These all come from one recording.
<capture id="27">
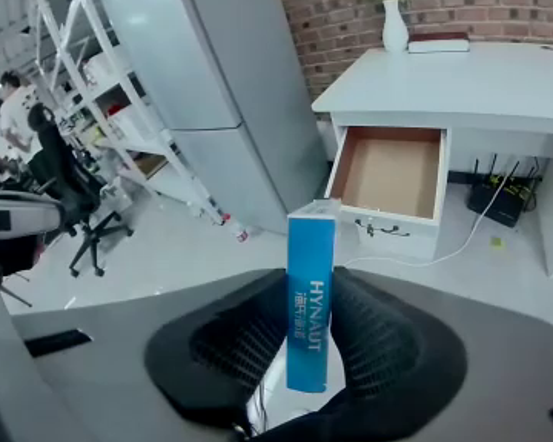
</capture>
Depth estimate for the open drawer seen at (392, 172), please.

Around 66.5 cm

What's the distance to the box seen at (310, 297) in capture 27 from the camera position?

Around 11.7 cm

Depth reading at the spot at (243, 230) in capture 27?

Around 141.8 cm

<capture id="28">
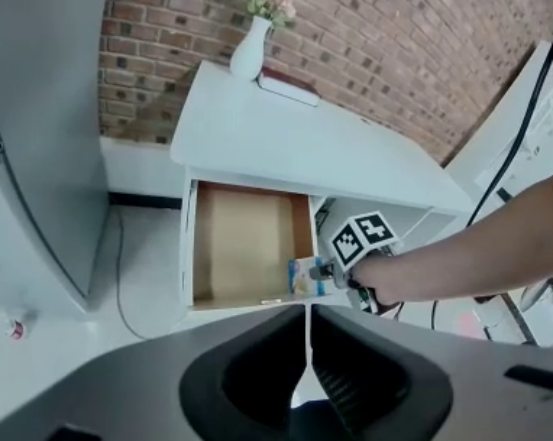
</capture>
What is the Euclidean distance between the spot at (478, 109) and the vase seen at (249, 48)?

Around 176.4 cm

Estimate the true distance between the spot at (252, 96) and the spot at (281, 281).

Around 55.2 cm

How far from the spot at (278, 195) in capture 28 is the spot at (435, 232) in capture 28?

Around 94.8 cm

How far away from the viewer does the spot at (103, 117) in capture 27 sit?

Around 158.8 cm

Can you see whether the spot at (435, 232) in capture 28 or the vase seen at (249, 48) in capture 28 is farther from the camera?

The spot at (435, 232) in capture 28

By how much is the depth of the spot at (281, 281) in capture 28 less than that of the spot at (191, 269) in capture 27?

85.8 cm

